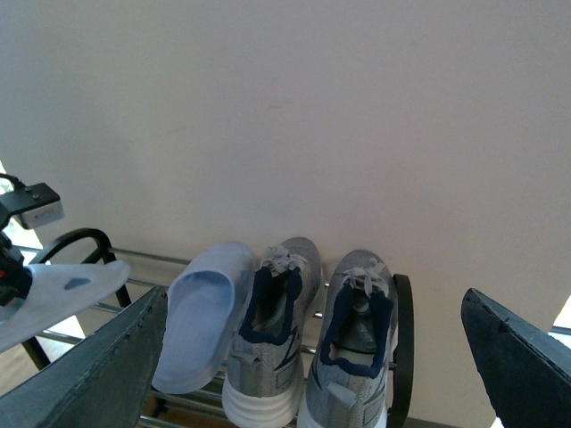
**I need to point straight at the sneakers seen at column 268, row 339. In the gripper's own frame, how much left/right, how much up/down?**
Left by 2 cm; down by 20 cm.

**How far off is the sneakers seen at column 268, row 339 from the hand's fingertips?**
25 cm.

